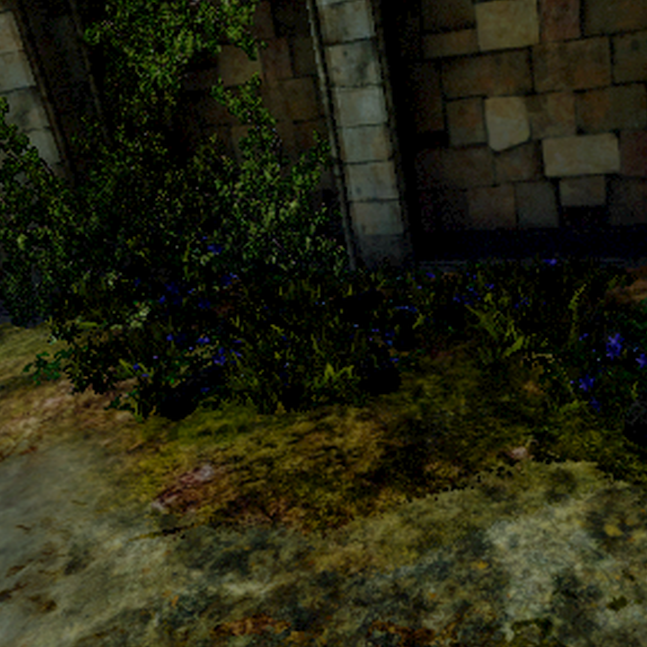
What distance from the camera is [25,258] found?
817 cm

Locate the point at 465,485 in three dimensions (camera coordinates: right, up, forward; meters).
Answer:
(0.81, -0.89, 4.06)

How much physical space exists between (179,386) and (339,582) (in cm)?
259

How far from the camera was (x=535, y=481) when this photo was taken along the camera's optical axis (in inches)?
155

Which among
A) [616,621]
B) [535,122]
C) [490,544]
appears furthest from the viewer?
[535,122]

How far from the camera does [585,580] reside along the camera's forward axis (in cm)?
328

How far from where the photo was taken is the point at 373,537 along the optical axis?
3872 mm

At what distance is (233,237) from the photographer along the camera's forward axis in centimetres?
842

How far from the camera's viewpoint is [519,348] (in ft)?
17.0

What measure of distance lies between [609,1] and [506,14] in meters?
0.95

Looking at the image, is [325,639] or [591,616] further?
[325,639]

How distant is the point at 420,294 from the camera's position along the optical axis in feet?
20.5

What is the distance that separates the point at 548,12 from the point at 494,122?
1.13m

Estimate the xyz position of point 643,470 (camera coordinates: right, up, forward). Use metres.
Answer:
(1.75, -0.79, 3.82)

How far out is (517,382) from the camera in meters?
4.90

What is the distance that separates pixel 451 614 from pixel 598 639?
2.08ft

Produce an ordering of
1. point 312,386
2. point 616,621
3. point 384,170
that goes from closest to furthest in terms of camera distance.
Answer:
point 616,621, point 312,386, point 384,170

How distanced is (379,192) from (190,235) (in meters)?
2.58

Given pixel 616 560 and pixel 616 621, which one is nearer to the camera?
pixel 616 621

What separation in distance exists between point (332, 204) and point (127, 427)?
3.55 m

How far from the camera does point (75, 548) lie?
4.41m

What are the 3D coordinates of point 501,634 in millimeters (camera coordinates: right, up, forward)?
(777, -1311, 3132)

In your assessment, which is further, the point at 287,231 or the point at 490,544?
the point at 287,231
